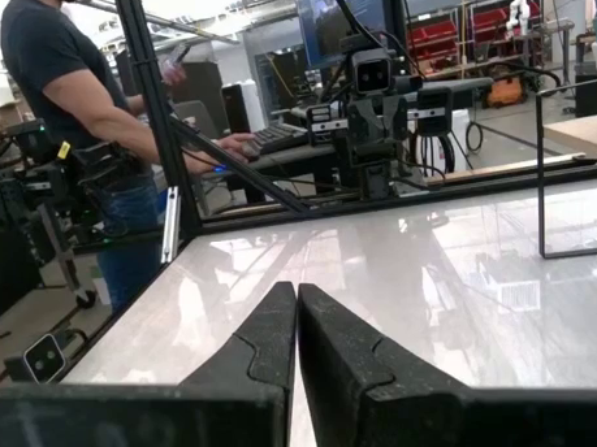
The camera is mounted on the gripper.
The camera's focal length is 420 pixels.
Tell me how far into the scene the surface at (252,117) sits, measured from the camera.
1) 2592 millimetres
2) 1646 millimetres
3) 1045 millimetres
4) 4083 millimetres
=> 1) 2592 millimetres
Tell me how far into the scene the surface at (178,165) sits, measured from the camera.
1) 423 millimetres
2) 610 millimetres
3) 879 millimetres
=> 3) 879 millimetres
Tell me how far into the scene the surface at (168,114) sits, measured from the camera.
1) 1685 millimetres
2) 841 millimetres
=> 2) 841 millimetres
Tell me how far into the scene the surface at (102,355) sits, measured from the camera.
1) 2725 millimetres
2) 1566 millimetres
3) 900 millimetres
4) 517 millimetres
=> 4) 517 millimetres
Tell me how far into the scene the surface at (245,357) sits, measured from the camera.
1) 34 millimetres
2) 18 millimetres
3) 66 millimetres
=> 3) 66 millimetres
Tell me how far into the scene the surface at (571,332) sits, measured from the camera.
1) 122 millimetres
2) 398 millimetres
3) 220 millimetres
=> 2) 398 millimetres
